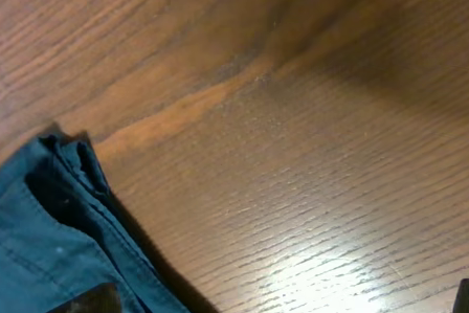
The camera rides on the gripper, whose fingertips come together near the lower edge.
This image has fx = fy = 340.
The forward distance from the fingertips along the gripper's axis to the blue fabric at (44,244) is 5 in.
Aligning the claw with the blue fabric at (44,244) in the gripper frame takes 7 in left and 3 in down.
